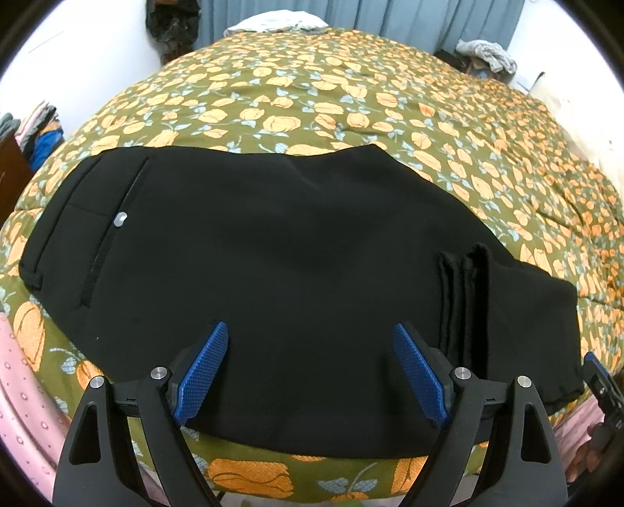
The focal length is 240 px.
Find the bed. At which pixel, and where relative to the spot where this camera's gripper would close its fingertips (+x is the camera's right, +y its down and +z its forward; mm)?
[351,98], offset (69, -298, 200)

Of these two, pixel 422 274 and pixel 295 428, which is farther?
pixel 422 274

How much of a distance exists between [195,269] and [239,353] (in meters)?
0.06

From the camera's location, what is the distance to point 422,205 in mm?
197

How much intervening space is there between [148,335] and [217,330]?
5.6cm

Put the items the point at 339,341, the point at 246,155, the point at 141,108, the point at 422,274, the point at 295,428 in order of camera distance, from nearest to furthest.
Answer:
the point at 295,428 < the point at 339,341 < the point at 422,274 < the point at 246,155 < the point at 141,108

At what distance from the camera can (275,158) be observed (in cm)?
19.8

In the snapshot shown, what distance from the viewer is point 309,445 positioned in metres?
0.11

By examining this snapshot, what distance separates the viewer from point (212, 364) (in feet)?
0.31

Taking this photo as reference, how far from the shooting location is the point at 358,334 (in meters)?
0.14

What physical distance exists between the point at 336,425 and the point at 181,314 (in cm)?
11.3

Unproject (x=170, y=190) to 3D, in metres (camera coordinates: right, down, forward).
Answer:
(-0.118, -0.057, 0.175)

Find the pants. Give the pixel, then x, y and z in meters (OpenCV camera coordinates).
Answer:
(272, 254), at (-0.024, -0.003, 0.156)

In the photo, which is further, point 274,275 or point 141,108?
point 141,108

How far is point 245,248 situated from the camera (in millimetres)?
156

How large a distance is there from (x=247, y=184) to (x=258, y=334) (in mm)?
116

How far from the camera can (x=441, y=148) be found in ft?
1.02

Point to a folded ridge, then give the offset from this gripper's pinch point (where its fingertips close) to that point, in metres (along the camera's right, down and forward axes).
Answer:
(464, 304), offset (0.114, 0.000, 0.018)

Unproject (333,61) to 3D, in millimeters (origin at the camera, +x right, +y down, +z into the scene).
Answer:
(64, -517, 478)

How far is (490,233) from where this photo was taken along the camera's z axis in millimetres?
194
